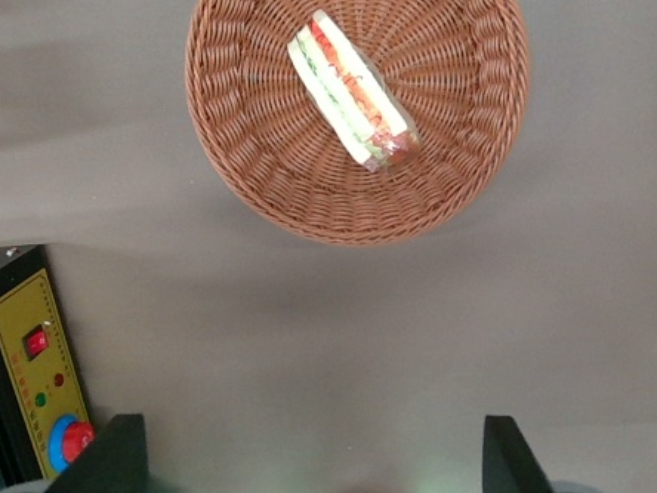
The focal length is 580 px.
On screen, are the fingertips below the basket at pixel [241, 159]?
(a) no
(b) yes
(b)
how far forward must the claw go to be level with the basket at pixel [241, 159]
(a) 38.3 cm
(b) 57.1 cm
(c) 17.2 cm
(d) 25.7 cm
(a)
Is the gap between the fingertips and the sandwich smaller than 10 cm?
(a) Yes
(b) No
(b)
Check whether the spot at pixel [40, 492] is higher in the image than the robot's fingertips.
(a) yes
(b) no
(b)
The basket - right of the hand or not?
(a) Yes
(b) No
(b)
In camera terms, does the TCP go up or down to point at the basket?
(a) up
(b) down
(a)
